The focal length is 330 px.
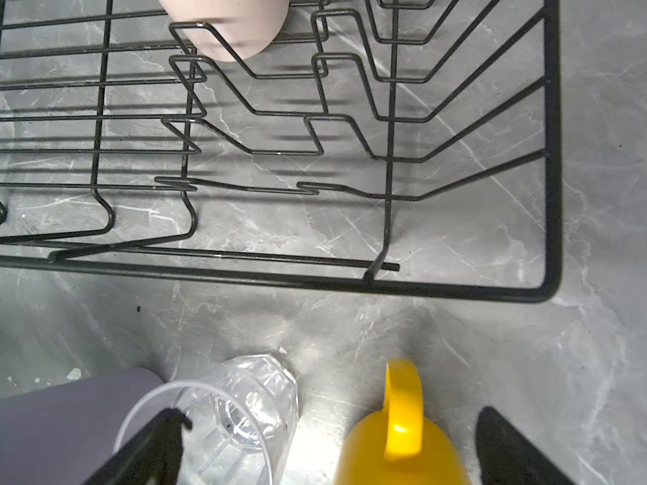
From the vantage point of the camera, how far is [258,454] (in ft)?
0.789

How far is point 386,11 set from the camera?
0.810ft

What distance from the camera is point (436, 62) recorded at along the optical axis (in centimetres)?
23.9

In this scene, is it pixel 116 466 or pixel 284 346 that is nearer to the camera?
pixel 116 466

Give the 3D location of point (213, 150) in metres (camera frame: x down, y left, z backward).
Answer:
(-0.069, 0.088, -0.264)

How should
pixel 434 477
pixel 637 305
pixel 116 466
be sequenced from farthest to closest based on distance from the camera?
pixel 637 305, pixel 434 477, pixel 116 466

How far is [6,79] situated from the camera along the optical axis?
0.992 ft

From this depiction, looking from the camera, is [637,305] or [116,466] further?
[637,305]

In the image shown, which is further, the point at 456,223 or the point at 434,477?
the point at 456,223

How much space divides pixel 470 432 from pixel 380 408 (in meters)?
0.059

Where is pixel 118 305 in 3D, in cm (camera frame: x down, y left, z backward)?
(4.8, 16.6, -27.1)

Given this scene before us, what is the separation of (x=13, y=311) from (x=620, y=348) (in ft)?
1.514

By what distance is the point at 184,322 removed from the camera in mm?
260

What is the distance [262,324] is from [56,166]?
226 millimetres

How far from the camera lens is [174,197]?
0.879 ft

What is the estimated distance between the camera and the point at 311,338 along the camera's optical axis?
0.797ft

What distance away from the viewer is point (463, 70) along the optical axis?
0.236m

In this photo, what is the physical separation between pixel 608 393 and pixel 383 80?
23.9 centimetres

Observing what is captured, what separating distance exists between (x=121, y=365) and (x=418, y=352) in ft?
0.759

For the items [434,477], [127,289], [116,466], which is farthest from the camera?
[127,289]

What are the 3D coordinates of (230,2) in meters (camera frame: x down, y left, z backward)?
(-0.131, 0.054, -0.189)

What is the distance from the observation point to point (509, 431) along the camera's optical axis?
8.3 centimetres

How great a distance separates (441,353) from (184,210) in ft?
0.715
